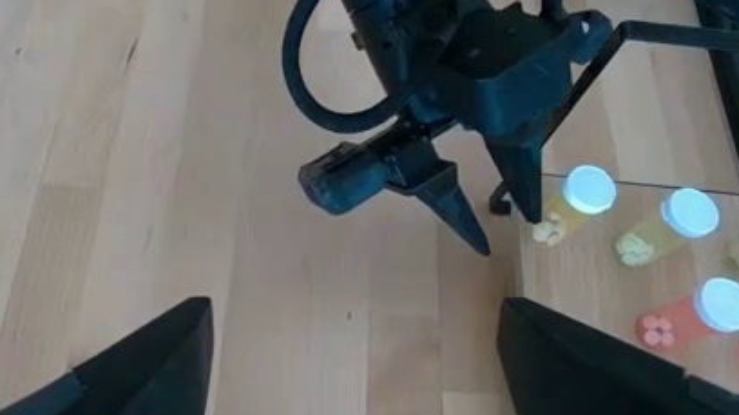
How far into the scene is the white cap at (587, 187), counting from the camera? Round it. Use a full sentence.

In this image, the depth of the white cap at (587, 187) is roughly 0.31 metres.

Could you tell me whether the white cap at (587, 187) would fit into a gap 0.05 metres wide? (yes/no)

yes

